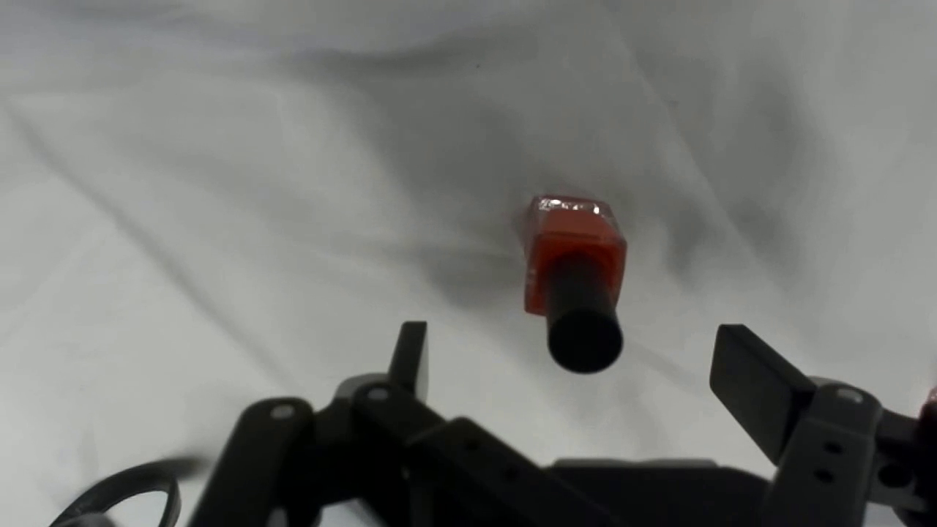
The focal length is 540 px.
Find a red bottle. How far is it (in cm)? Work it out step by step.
Pixel: (574, 240)
Edges: (526, 282), (620, 286)
Size in pixels = √((620 - 526)² + (286 - 282)²) = 94 px
True size ≈ 2.7 cm
Depth = focal length × true size / size in pixels = 540 × 2.7 / 94 = 15.5 cm
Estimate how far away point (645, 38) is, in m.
0.168
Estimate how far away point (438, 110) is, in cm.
18.3
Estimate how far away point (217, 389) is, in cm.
24.1
